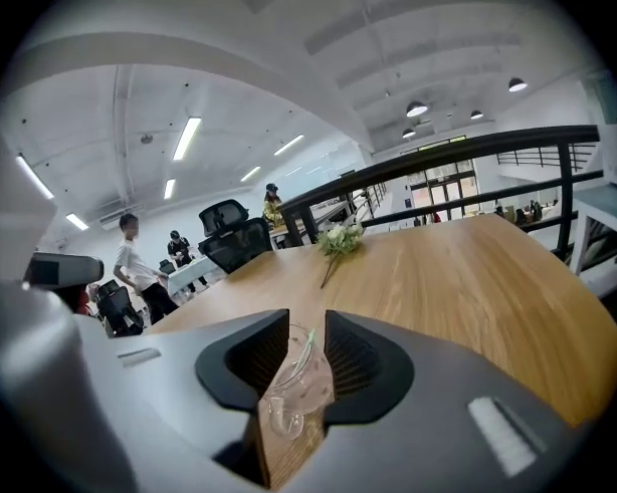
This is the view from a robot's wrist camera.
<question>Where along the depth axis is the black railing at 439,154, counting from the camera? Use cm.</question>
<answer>41.3 cm</answer>
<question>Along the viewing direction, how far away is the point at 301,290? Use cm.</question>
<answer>42.7 cm</answer>
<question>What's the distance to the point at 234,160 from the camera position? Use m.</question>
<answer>4.971 m</answer>
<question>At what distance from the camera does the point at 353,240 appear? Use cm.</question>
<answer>53.3 cm</answer>
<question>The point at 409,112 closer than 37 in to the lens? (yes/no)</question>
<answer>No</answer>
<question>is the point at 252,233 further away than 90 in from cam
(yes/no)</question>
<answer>No</answer>
